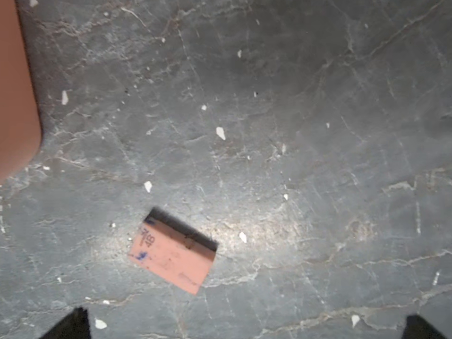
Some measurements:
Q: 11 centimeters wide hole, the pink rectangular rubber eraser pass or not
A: Yes.
